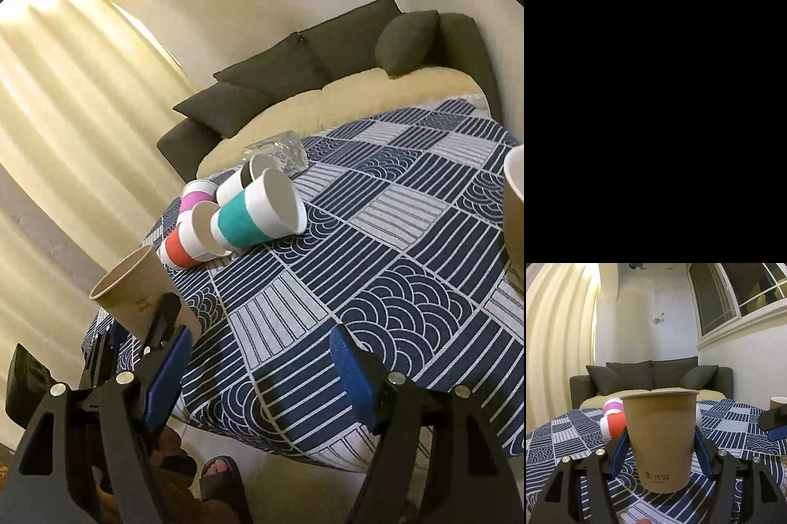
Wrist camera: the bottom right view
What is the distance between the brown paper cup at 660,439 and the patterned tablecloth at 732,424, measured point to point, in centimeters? 26.9 cm
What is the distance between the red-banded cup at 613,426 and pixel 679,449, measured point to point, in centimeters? 15.6 cm
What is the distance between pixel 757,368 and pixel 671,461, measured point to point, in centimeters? 86.2 cm
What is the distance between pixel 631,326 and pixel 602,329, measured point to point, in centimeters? 41.9 cm
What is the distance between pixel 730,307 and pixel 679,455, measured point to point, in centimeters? 118.8 cm
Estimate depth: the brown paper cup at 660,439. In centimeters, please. 8.0 cm
